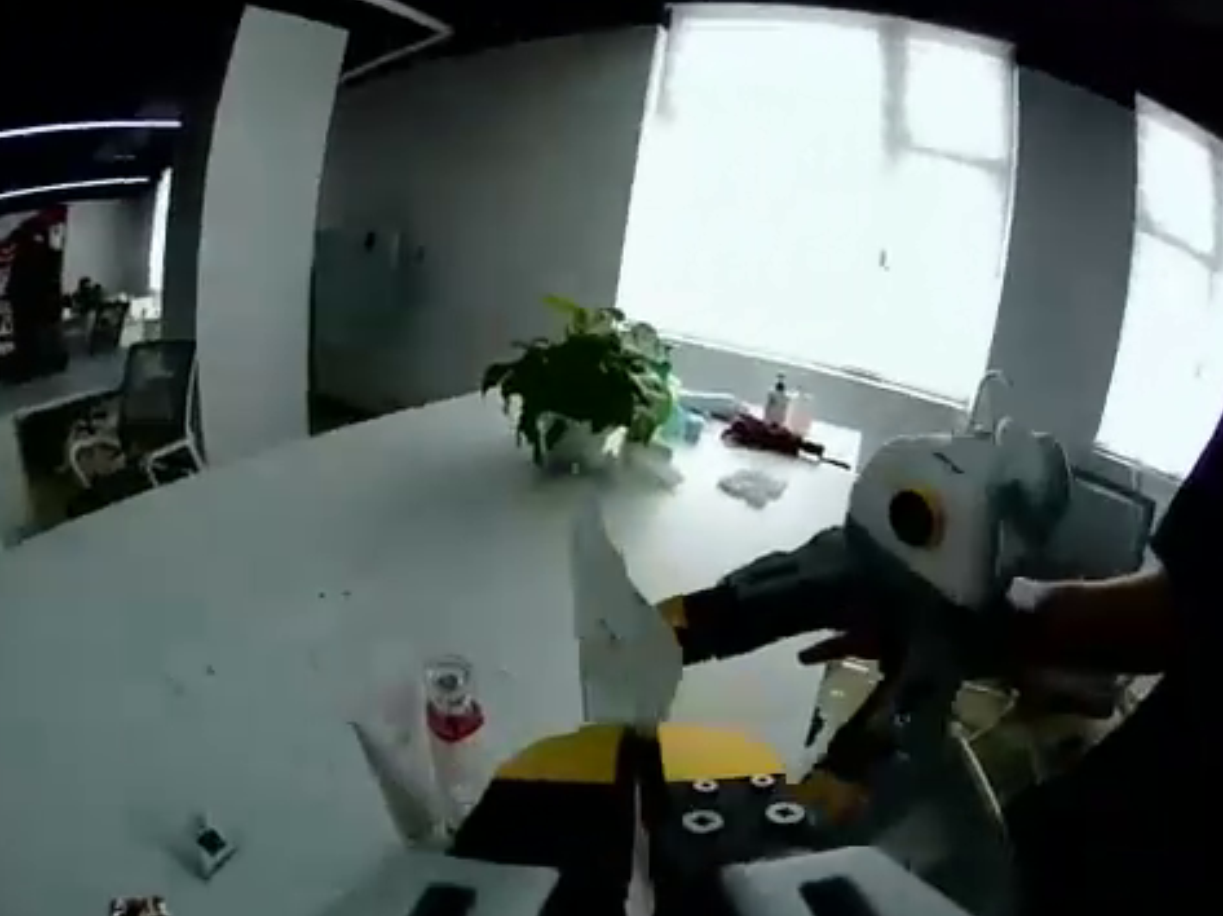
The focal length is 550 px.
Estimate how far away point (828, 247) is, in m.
2.17
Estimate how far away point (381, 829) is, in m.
0.35
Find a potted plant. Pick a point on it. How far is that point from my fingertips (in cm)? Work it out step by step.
Where the fingertips would meet: at (620, 684), depth ~ 12.4 cm
Potted plant: at (595, 384), depth ~ 105.1 cm
Ahead = object depth - fingertip depth = 105.1 - 12.4 = 92.7 cm
Right of the fingertips ~ -6.5 cm
Down from the fingertips ~ -22.4 cm
Distance = sqrt(ahead**2 + right**2 + down**2) = sqrt(92.7**2 + (-6.5)**2 + (-22.4)**2) = 95.6 cm
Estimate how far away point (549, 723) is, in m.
0.51
